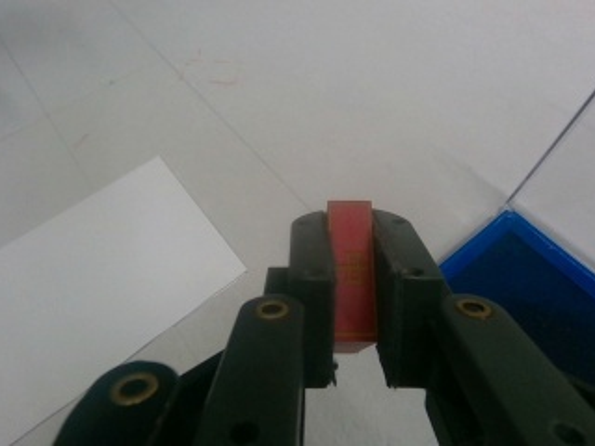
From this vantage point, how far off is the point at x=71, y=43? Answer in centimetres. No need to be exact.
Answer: 33 centimetres.
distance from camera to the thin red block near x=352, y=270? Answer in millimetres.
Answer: 94 millimetres.
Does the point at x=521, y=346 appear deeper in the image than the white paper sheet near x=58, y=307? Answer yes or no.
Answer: No.
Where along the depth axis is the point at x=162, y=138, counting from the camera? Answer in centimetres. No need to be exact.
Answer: 27 centimetres.
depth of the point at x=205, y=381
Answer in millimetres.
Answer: 66 millimetres.
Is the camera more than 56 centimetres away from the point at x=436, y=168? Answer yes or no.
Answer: No.
